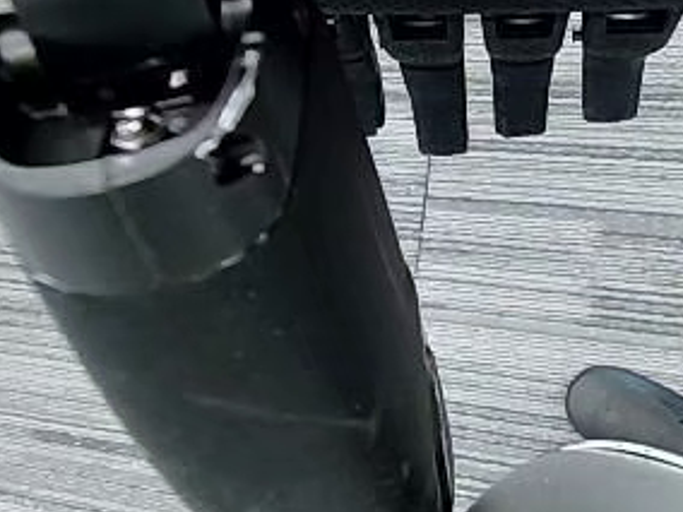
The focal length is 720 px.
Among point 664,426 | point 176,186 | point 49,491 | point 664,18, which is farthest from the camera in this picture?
point 49,491

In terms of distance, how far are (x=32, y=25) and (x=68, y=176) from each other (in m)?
0.01

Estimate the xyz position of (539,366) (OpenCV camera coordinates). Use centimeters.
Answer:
(15.7, 8.7, 56.2)

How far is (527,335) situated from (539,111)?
1.446 feet

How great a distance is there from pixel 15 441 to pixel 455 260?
0.43 m

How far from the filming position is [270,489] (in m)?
0.09

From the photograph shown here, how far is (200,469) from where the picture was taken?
0.09 metres

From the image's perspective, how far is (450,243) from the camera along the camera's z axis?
23.43 inches

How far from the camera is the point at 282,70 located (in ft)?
0.21

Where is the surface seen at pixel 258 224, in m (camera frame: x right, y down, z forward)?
(-0.007, -0.003, 0.066)

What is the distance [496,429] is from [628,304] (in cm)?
14.3

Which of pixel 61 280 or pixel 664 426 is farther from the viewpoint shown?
pixel 664 426

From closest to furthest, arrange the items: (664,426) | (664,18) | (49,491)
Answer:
(664,18) → (664,426) → (49,491)

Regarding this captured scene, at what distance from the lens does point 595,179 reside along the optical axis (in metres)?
0.55

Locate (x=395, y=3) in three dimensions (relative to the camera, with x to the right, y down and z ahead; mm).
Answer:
(6, -28, 79)

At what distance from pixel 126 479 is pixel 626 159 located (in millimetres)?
499

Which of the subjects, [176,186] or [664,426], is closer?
[176,186]

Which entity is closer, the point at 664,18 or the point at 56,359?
the point at 664,18

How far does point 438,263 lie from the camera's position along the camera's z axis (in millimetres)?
598

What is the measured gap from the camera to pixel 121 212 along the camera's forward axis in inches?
2.45

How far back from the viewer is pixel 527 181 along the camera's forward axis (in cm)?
57.4

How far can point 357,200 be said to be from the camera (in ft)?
0.24

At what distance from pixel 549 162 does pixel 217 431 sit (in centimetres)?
52.7
